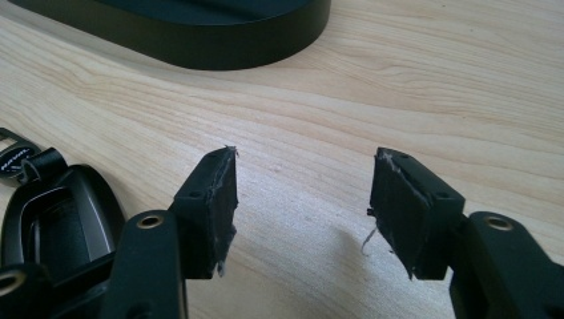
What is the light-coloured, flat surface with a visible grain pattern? A wood-grain tabletop
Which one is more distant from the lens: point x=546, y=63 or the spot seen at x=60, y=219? Point x=546, y=63
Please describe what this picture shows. Two worn black gripper fingers are held open in the foreground, with a smooth black object with a raised rim at the left and part of a larger dark, rounded container at the top.
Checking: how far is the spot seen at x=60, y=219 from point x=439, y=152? 0.167 m
